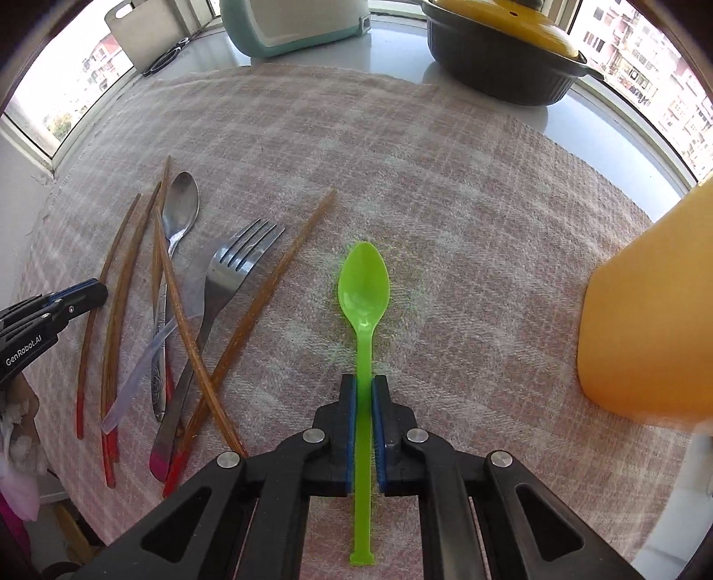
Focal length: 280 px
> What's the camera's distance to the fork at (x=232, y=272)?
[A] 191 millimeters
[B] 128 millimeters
[B]
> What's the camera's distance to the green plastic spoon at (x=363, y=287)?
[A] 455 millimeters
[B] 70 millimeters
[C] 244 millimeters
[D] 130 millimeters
[D]
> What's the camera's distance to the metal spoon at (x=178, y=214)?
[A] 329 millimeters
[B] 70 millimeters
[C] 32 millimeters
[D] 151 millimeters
[D]
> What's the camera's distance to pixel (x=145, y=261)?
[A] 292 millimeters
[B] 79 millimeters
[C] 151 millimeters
[C]
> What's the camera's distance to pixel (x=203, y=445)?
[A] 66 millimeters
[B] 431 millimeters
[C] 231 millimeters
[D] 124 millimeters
[D]
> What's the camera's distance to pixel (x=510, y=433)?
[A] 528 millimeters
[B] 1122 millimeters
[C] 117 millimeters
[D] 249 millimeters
[C]
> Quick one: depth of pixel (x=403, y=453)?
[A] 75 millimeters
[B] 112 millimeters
[A]
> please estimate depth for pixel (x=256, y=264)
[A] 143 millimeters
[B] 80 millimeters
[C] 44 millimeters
[A]
